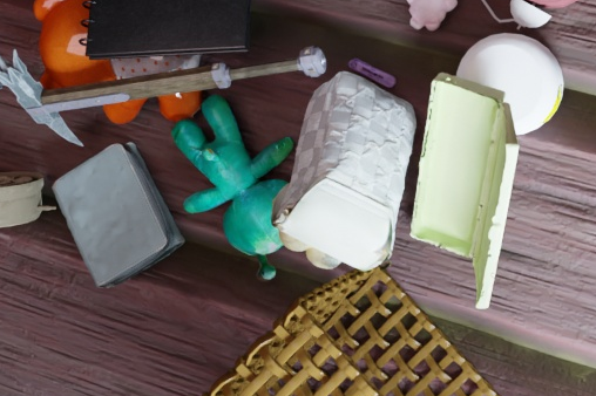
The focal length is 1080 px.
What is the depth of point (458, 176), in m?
0.936
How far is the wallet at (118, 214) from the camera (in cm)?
112.7
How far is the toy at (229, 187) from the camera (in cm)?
107.0
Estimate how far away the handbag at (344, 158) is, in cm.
101.1
